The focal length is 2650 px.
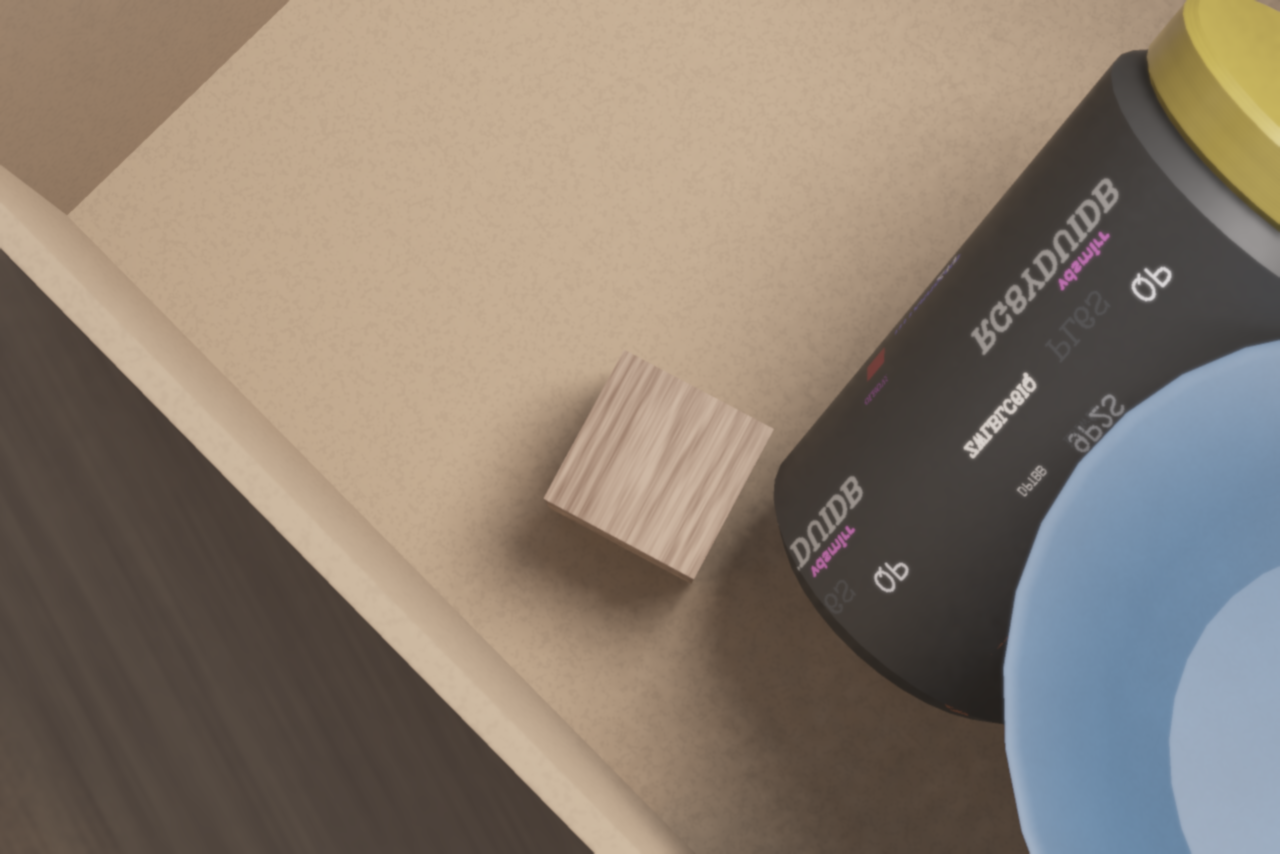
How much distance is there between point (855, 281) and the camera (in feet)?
2.047

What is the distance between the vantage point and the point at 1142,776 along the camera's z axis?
1.530ft

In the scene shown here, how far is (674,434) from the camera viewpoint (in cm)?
58.3

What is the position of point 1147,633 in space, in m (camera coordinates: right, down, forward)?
(0.091, 0.037, 0.477)

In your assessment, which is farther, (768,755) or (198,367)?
(768,755)

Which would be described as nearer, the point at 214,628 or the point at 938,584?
the point at 938,584

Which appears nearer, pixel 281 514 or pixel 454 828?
pixel 281 514

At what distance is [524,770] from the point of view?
17.65 inches

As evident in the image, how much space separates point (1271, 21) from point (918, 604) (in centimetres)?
13.7

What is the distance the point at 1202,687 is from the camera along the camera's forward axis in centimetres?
48.0

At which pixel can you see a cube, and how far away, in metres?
[657,466], 0.583 metres

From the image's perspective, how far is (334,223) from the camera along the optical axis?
626mm

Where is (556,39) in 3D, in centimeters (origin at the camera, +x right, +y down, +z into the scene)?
(-2.0, -9.2, 62.9)

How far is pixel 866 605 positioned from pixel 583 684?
0.312 ft

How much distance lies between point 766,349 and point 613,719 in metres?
0.093

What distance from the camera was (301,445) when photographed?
24.45 inches

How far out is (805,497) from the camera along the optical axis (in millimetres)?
559

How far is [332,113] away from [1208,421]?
0.238 metres
